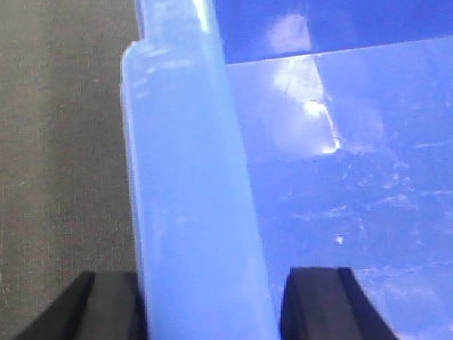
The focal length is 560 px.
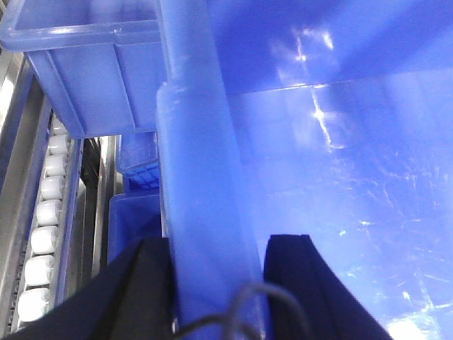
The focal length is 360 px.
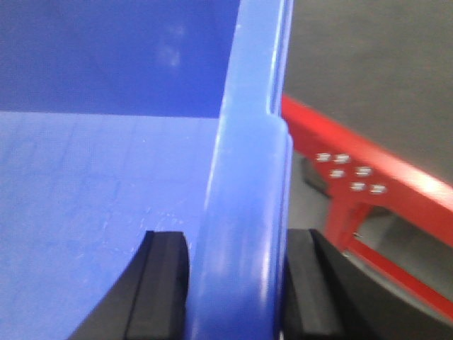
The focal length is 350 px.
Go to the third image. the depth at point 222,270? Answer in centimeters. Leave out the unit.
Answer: 8.8
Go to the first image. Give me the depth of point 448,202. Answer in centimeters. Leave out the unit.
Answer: 29.2
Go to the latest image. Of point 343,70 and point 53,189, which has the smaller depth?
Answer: point 53,189
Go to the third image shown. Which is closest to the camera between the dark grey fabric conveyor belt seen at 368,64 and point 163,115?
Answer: point 163,115
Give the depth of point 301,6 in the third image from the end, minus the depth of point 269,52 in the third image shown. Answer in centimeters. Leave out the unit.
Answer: 16.9
